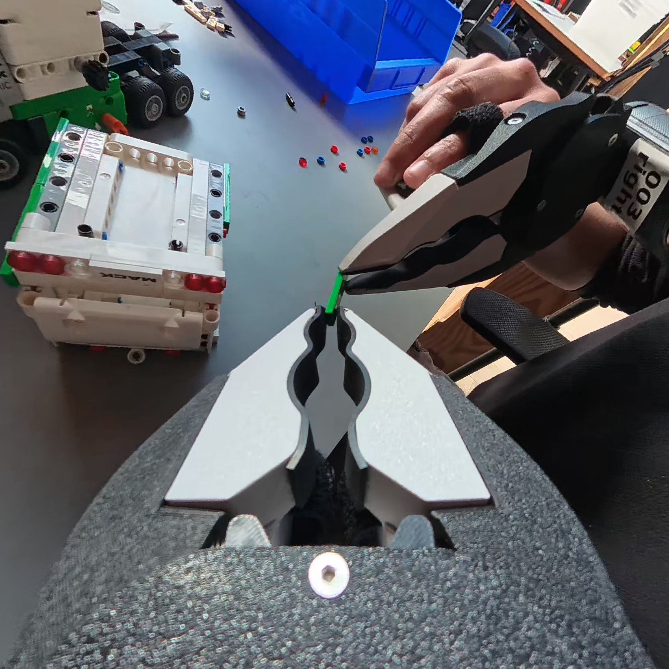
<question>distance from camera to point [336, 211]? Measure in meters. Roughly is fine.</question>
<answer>0.31 m.</answer>
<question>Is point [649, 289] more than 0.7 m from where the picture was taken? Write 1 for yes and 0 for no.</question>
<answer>0</answer>
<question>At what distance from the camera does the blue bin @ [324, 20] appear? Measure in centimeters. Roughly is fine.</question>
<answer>38 cm.</answer>
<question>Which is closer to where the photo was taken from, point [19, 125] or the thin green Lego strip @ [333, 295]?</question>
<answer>The thin green Lego strip @ [333, 295].</answer>
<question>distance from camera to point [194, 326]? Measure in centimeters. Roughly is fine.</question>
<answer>14 cm.</answer>
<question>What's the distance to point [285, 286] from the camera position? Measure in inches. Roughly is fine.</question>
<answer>9 in.</answer>
